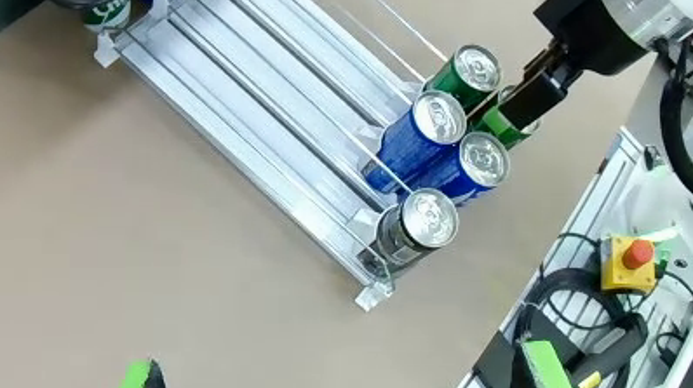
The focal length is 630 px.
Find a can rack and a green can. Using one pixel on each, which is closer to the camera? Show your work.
Can rack: pixel (282, 58), depth ≈ 67.4 cm
Green can: pixel (469, 75), depth ≈ 56.0 cm
Depths: 56.0 < 67.4
Closer: green can
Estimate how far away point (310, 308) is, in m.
0.598
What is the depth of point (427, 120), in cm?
53.4
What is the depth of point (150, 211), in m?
0.587
